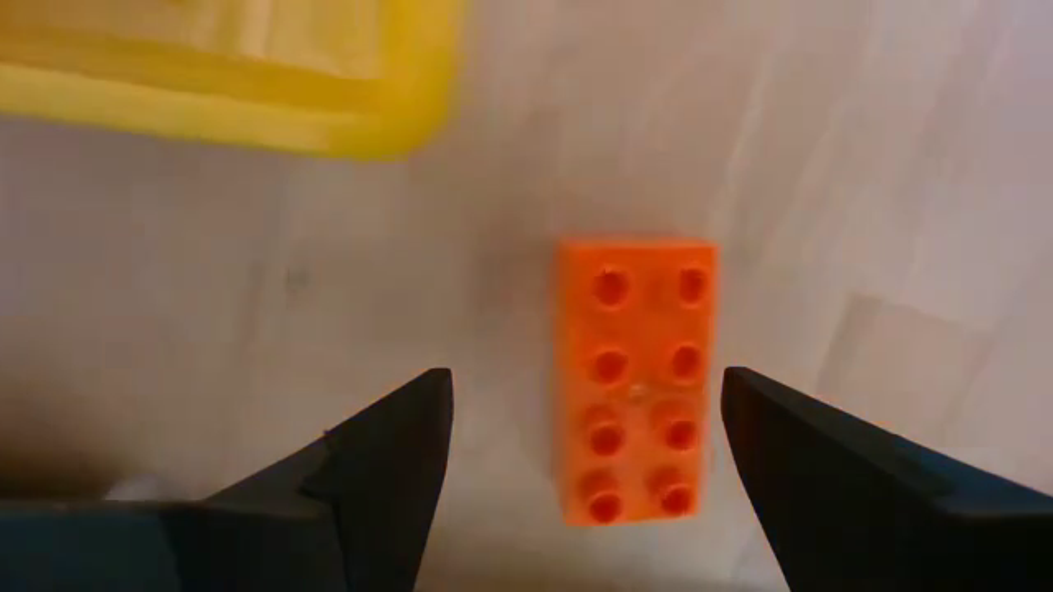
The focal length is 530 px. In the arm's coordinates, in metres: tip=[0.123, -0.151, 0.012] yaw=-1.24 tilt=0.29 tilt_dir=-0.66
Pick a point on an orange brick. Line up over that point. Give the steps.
Orange brick: at (637, 285)
Where the gripper would land: (572, 384)
Offset right in the picture: about 0.014 m
Offset up in the picture: about 0.022 m
Picture right, in the arm's axes = (cos(yaw), sin(yaw)) = (cos(-1.24), sin(-1.24)) = (0.325, -0.946)
Picture up, in the arm's axes = (-sin(yaw), cos(yaw)) = (0.946, 0.325)
Move = offset right * picture right + offset up * picture up = 0.014 * (0.325, -0.946) + 0.022 * (0.946, 0.325) = (0.025, -0.006) m
Goal = tip + move = (0.123, -0.151) + (0.025, -0.006) = (0.148, -0.157) m
Length of the move = sqrt(0.025^2 + (-0.006)^2) = 0.026 m
Already lined up (within 0.02 m)? 0.026 >= 0.02, so no
